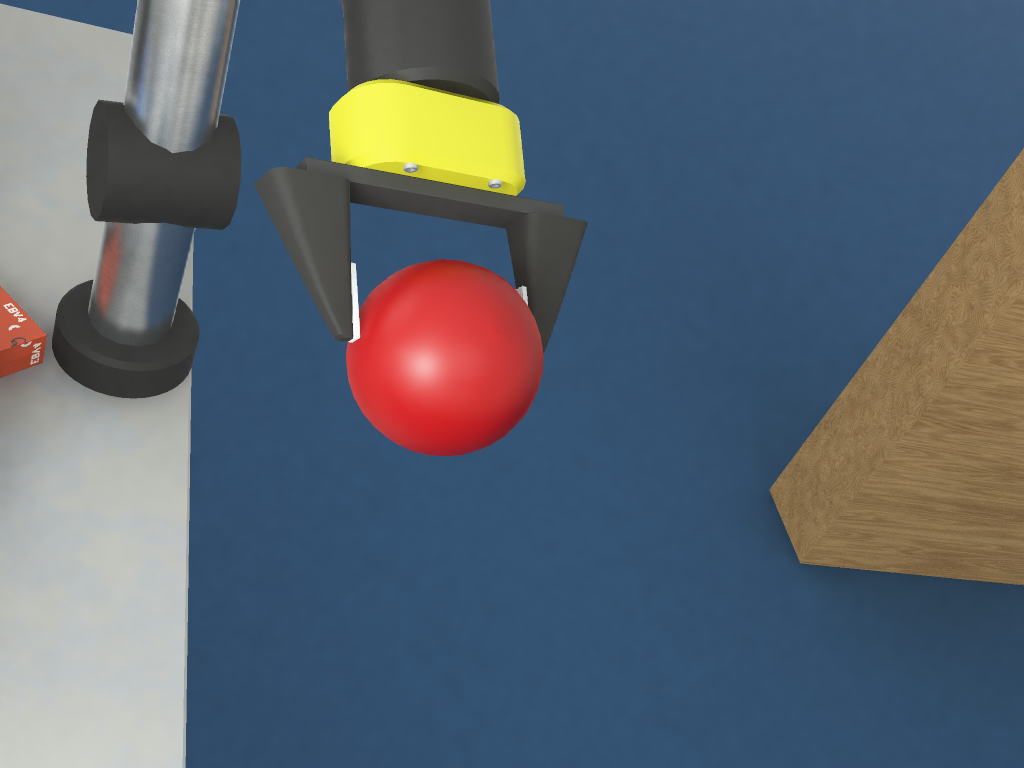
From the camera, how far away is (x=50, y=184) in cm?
98.4

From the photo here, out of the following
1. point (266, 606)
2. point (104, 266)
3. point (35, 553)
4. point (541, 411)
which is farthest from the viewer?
point (541, 411)

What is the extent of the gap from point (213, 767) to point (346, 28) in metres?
1.237

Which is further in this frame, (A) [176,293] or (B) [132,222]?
(A) [176,293]

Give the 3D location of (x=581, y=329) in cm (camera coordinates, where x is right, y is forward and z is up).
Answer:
(13.8, 241.0, 10.9)

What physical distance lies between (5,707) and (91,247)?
409 millimetres

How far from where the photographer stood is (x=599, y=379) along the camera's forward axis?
2313mm

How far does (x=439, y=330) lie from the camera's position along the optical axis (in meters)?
0.379

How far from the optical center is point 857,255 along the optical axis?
3.077 metres

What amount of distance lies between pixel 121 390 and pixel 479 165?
1.644 feet

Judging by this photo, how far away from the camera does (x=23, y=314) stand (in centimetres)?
83.1

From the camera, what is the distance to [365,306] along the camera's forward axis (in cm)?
39.8

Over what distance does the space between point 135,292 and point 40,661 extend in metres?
0.250

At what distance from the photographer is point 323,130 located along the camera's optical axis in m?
2.596

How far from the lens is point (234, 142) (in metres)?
0.763

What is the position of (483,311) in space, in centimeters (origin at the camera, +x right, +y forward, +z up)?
(-0.9, 38.4, 2.3)

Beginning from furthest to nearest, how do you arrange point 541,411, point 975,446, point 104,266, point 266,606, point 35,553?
point 541,411
point 975,446
point 266,606
point 104,266
point 35,553

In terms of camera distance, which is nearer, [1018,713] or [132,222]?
[132,222]

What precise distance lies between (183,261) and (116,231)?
0.049m

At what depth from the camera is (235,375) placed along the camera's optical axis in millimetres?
1969

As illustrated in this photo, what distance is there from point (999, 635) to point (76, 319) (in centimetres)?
186.9

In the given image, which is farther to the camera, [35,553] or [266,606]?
[266,606]

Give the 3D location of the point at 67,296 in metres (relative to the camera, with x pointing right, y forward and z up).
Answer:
(-0.312, 0.850, 0.061)
